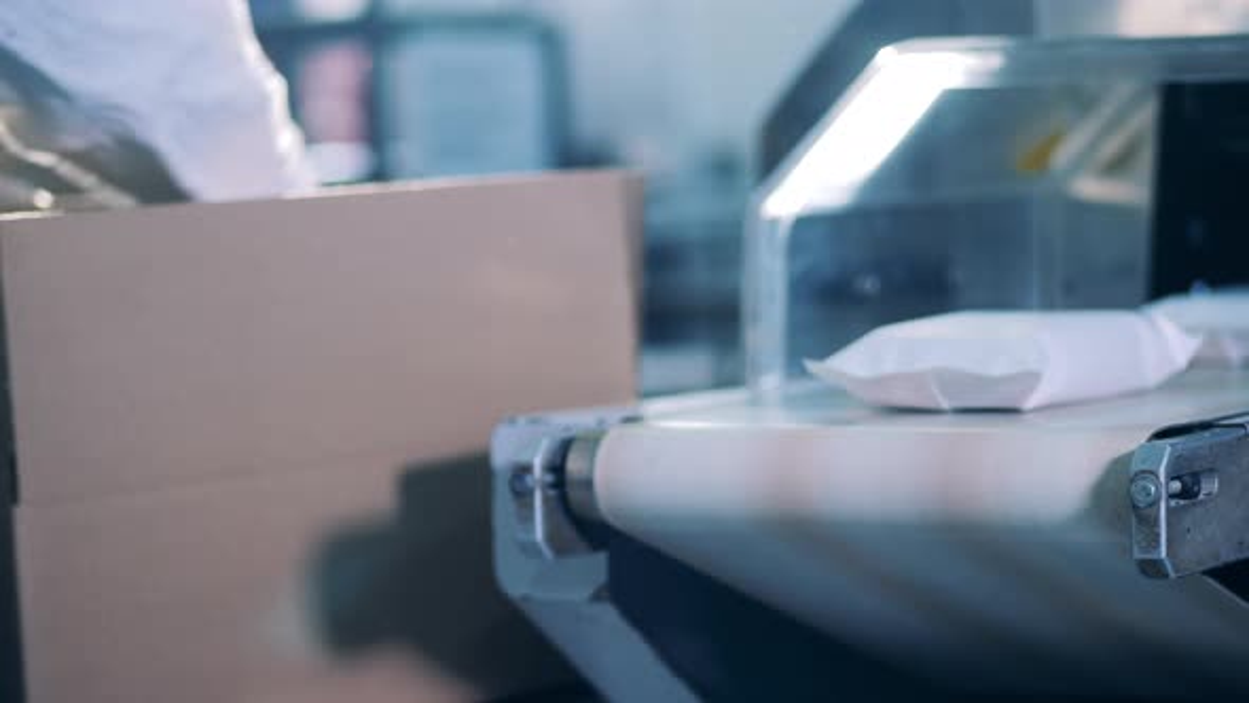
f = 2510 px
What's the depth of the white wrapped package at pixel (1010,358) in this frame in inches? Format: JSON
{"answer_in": 45.2}
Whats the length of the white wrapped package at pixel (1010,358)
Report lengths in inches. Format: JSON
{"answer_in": 7.1}
